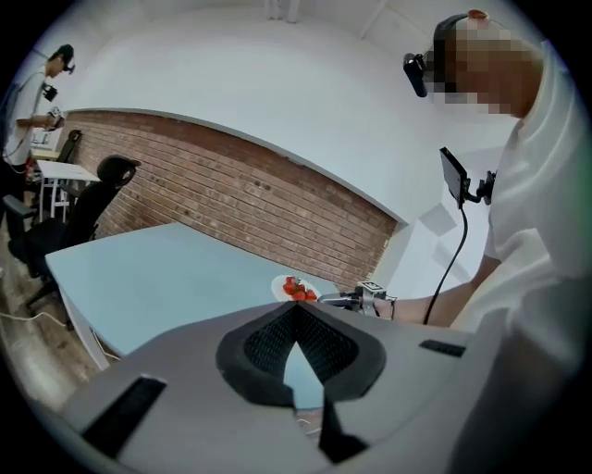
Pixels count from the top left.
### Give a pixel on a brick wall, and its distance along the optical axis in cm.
231,190, 83 cm

